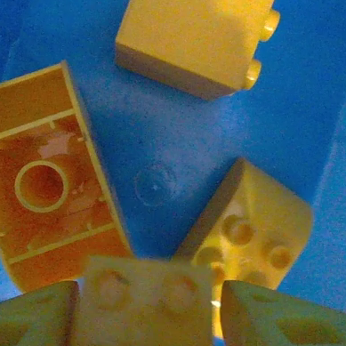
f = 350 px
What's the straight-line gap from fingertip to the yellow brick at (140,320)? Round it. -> roughly 2 cm
